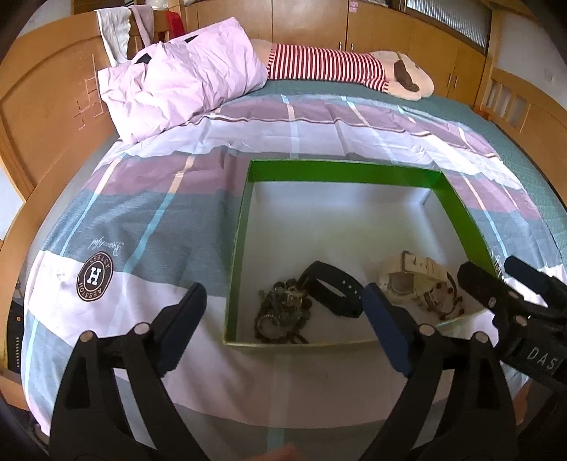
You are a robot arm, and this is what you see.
Looking at the point at (374, 121) and the point at (134, 188), the camera sits closer to the point at (134, 188).
Looking at the point at (216, 117) and the point at (214, 239), the camera sits closer to the point at (214, 239).
Looking at the point at (346, 348) and the point at (111, 189), the camera sits closer to the point at (346, 348).
The depth at the point at (347, 306) is 19.8 cm.
